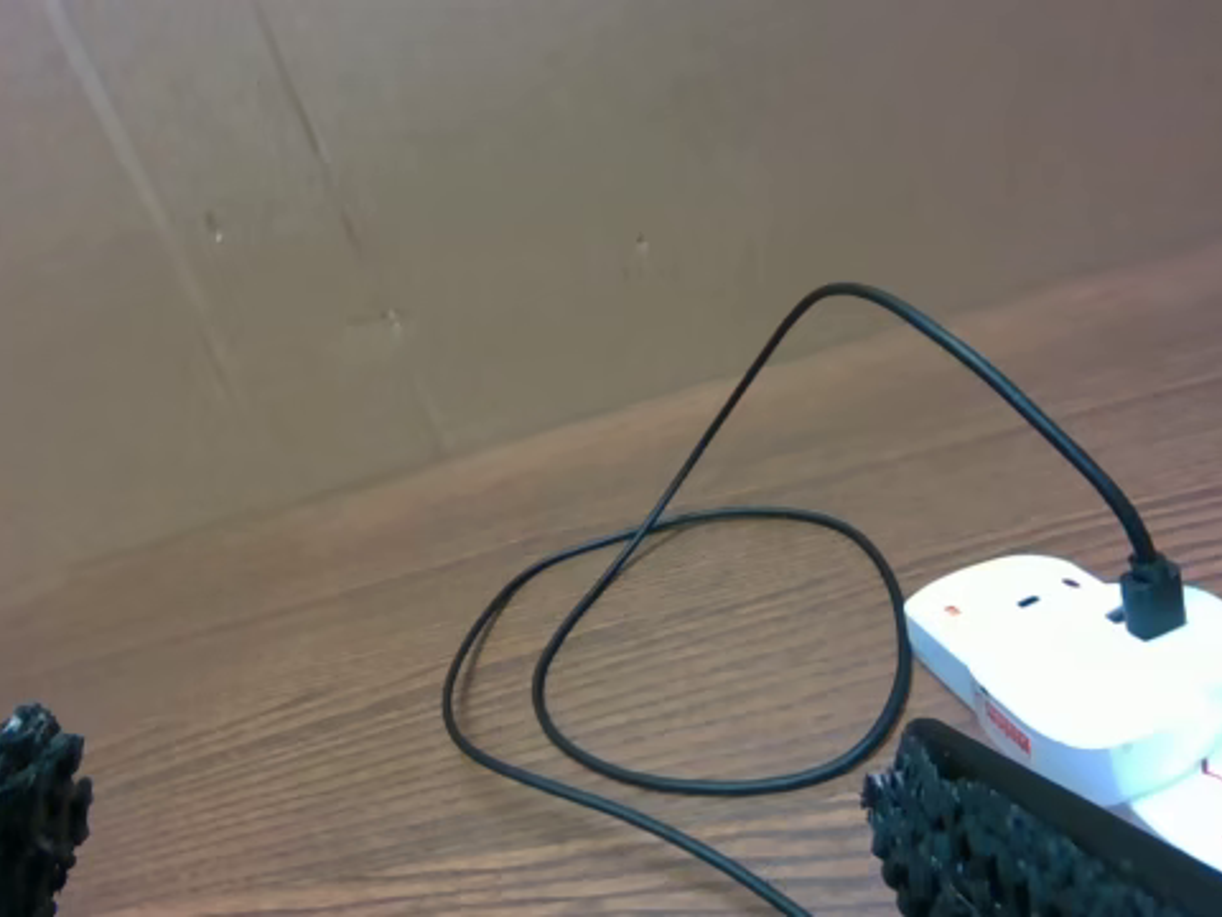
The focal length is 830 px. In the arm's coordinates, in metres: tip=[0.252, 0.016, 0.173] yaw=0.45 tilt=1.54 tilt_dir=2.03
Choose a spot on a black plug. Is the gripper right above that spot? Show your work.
Black plug: at (1154, 599)
Where the gripper would land: below the image
Gap right in the image ≈ 0.147 m
Gap up in the image ≈ 0.112 m
Image right, in the arm's axes = (cos(yaw), sin(yaw)) = (cos(0.45), sin(0.45)) = (0.900, 0.435)
Image up, in the arm's axes = (-sin(yaw), cos(yaw)) = (-0.435, 0.900)
Move = gap right × image right + gap up × image up = 0.147 × (0.900, 0.435) + 0.112 × (-0.435, 0.900) = (0.084, 0.165) m
Target = tip + move = (0.252, 0.016) + (0.084, 0.165) = (0.336, 0.181) m
Length of the move = √(0.084² + 0.165²) = 0.185 m
Lined up (within 0.02 m)? 0.185 ≥ 0.02, so no
